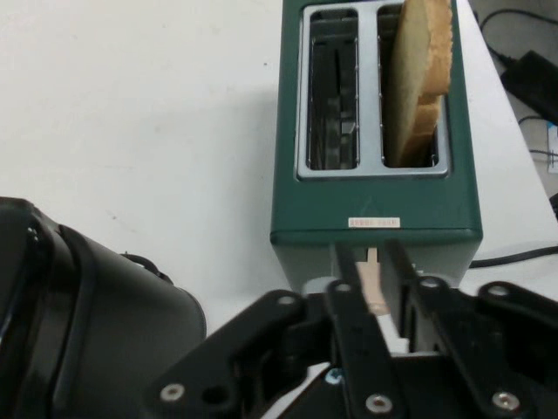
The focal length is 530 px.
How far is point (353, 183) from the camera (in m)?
0.327
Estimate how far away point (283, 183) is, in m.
0.336
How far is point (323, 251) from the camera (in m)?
0.330
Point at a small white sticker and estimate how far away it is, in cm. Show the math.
Pixel: (355, 222)
Edges: (348, 223), (399, 223)
Size in the image = 399 - 348 = 51 px
Real size ~ 3.0 cm
Depth = focal length * real size / size in the image = 530 * 3.0 / 51 = 31.2 cm
